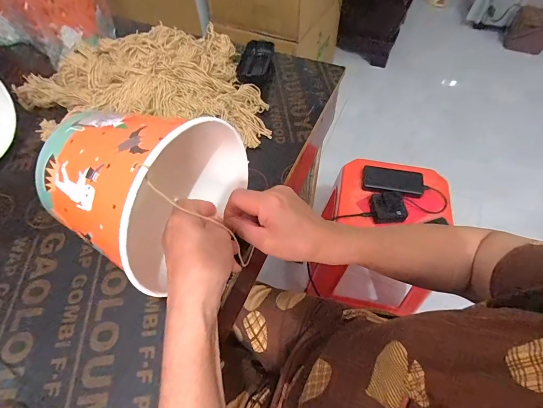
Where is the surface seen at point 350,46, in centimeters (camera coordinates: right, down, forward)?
(55.3, -109.7, 203.7)

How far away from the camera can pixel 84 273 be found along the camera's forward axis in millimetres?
327

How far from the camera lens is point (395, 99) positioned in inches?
82.27

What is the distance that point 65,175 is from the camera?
24.1 cm

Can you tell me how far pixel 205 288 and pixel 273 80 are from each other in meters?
0.402

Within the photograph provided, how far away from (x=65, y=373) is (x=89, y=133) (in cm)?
22.3

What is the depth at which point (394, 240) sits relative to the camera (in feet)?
1.088

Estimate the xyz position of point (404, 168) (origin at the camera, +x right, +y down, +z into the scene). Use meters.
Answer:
(0.391, -0.103, 0.861)

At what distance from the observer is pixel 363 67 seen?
1899 mm

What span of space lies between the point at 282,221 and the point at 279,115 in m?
0.237

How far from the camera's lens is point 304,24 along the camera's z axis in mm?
1360

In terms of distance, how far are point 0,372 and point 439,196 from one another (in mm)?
889

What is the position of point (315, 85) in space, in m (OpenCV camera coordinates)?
(0.077, -0.207, 0.513)

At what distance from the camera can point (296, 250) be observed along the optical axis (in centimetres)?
29.5

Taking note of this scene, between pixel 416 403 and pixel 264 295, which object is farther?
pixel 264 295

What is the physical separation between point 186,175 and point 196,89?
144mm

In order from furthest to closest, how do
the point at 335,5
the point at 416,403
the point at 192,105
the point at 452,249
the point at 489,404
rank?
the point at 335,5 → the point at 192,105 → the point at 452,249 → the point at 416,403 → the point at 489,404

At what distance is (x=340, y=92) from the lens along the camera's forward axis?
6.237 feet

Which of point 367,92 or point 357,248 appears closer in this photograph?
point 357,248

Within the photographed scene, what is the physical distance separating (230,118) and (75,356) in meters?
0.334

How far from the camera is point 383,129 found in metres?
2.082

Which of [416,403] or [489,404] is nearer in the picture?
[489,404]

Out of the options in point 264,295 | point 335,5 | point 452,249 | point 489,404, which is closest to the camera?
point 489,404
